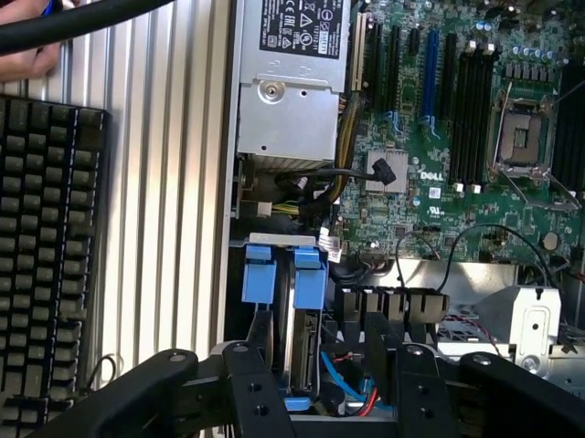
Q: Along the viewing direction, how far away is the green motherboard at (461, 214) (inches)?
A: 15.9 in
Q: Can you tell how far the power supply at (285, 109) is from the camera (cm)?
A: 22.6 cm
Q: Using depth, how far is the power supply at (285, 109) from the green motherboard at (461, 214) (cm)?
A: 27.0 cm
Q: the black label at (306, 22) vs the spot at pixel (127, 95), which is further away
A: The spot at pixel (127, 95)
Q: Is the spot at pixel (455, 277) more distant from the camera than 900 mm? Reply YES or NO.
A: NO
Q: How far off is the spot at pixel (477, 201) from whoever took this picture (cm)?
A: 40.4 cm
